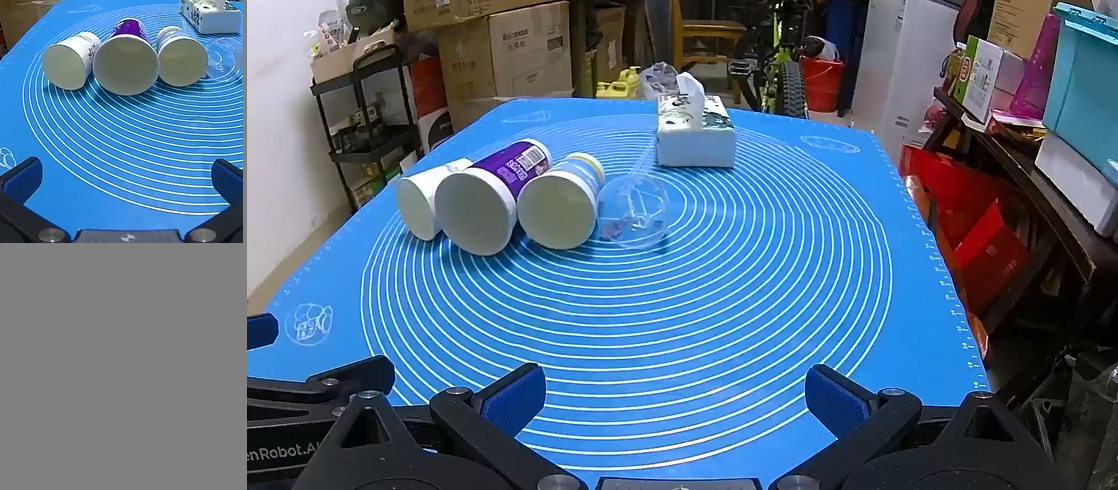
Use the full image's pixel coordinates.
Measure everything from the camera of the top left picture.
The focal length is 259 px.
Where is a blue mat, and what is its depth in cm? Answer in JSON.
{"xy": [162, 135], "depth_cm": 27.5}
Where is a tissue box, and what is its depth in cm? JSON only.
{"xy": [210, 11], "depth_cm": 44.0}
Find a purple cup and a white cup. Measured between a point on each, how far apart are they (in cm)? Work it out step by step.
Purple cup: at (126, 61), depth ≈ 30.5 cm
White cup: at (69, 62), depth ≈ 32.2 cm
Difference across the image ≈ 7.4 cm
Depth difference = 32.2 - 30.5 = 1.7 cm
Distance = √(difference across the image² + depth difference²) = √(7.4² + 1.7²) = 7.6 cm
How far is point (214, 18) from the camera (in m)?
0.45
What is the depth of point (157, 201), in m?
0.21
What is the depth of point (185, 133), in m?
0.28
